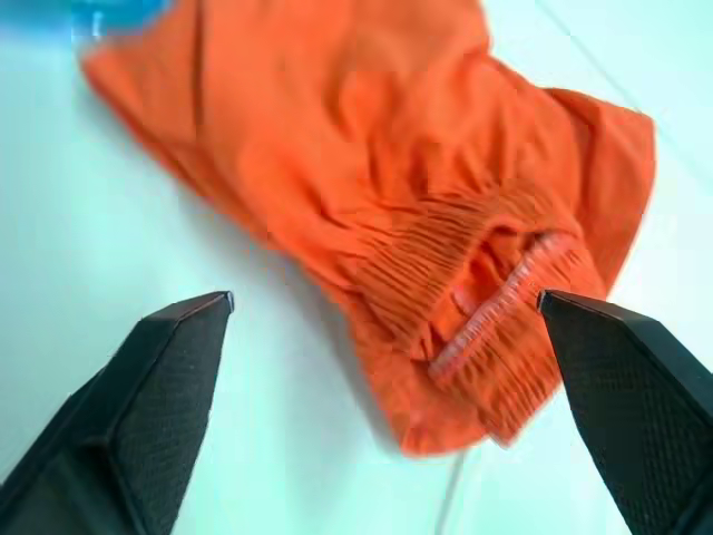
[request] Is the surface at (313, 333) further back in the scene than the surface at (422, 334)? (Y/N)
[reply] Y.
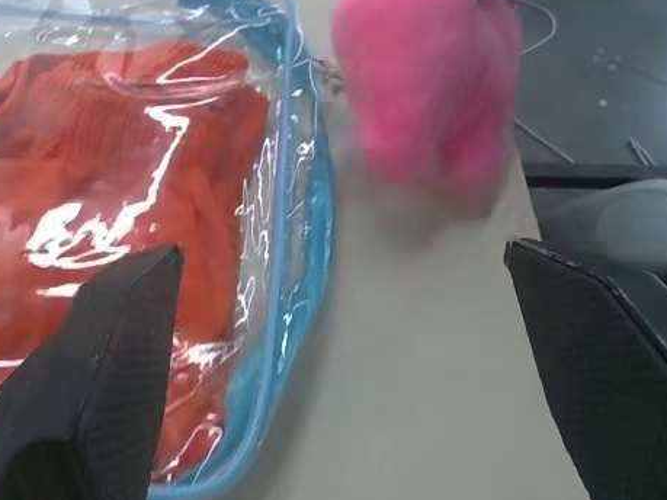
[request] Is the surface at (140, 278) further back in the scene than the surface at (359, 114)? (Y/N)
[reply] N.
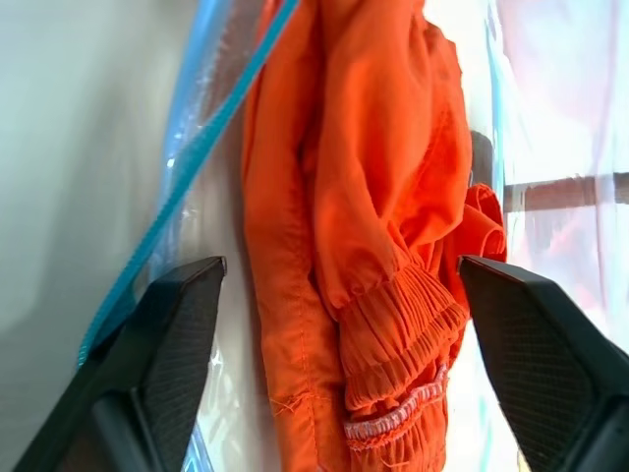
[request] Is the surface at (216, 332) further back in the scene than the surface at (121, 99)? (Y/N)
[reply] Y.
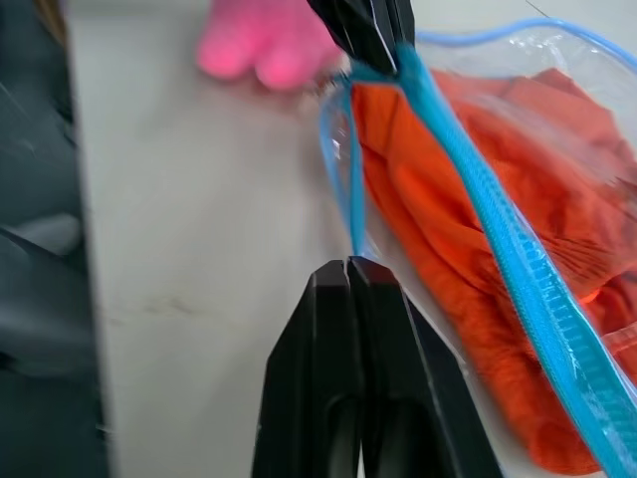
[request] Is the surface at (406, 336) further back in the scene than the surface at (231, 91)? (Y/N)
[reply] N.
